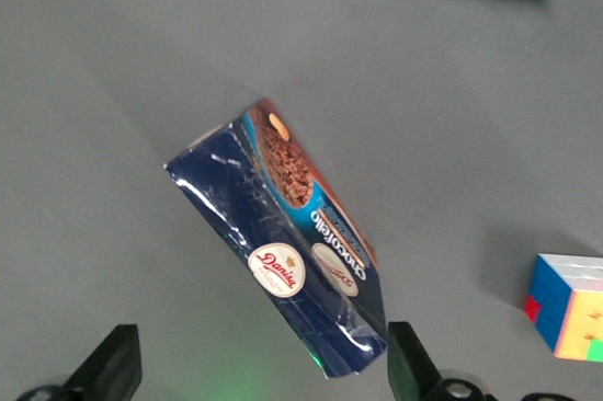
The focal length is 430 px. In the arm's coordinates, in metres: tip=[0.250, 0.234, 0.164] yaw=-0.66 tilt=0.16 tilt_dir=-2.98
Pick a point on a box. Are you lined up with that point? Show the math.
Box: pixel (283, 237)
Where the gripper would land: (271, 284)
Offset right in the picture ≈ 0.006 m
Offset up in the picture ≈ 0.022 m
Picture right, in the arm's axes = (cos(yaw), sin(yaw)) = (cos(-0.66), sin(-0.66)) = (0.790, -0.613)
Picture up, in the arm's axes = (-sin(yaw), cos(yaw)) = (0.613, 0.790)
Move = offset right * picture right + offset up * picture up = 0.006 * (0.790, -0.613) + 0.022 * (0.613, 0.790) = (0.018, 0.014) m
Goal = tip + move = (0.250, 0.234) + (0.018, 0.014) = (0.268, 0.248) m
Distance to move = sqrt(0.018^2 + 0.014^2) = 0.023 m
Lined up (within 0.02 m)? 0.023 >= 0.02, so no
